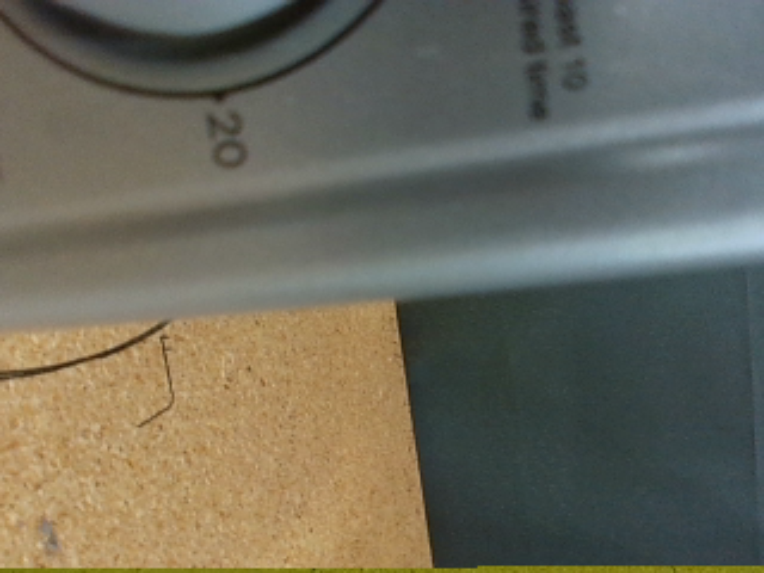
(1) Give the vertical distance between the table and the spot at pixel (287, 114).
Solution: Its height is 12.1 centimeters.
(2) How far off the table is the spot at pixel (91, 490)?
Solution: It's 0.0 centimeters up.
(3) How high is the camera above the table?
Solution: The camera is at 14.5 centimeters.
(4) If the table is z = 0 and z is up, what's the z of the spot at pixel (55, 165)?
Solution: Its height is 10.1 centimeters.
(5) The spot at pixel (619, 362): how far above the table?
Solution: Its height is 12.8 centimeters.
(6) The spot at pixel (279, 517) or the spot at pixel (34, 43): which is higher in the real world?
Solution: The spot at pixel (34, 43) is higher.
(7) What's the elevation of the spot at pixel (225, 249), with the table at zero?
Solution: Its height is 11.4 centimeters.
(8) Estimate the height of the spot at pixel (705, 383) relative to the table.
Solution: It's 17.1 centimeters up.
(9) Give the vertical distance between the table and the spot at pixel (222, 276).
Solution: It's 11.3 centimeters up.
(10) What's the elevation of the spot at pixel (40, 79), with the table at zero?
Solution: Its height is 10.1 centimeters.
